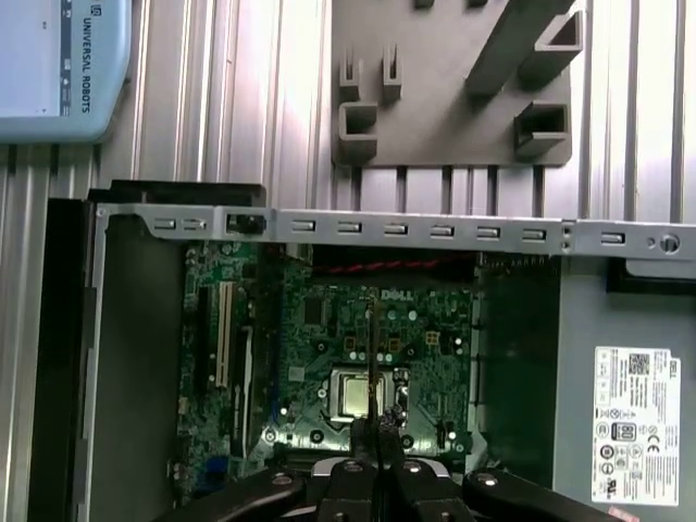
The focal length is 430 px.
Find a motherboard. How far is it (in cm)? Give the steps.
Location: (310, 352)
Edges: (180, 373), (468, 375)
Size in pixels = √((468 − 180)² + (375 − 373)²) = 288 px
True size ≈ 24.2 cm
Depth = focal length × true size ÷ size in pixels = 430 × 24.2 ÷ 288 = 36.1 cm
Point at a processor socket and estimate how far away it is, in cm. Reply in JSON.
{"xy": [349, 381], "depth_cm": 35.5}
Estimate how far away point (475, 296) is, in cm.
36.8
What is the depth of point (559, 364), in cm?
21.7
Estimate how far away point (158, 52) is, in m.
0.388
